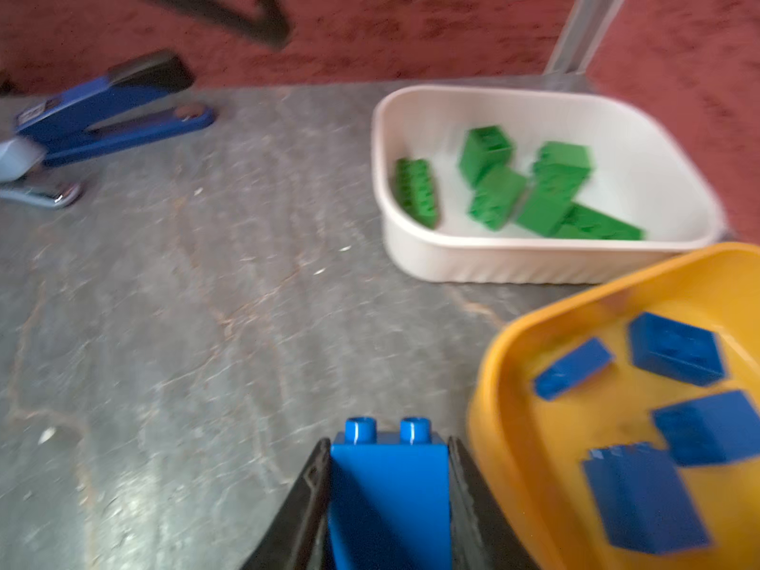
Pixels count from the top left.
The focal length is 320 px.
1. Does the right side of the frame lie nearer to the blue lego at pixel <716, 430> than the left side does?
Yes.
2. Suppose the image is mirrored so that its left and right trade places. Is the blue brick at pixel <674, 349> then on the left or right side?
Left.
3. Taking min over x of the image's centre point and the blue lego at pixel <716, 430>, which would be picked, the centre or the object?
The centre.
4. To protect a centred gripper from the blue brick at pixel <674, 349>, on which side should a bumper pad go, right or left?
Right.
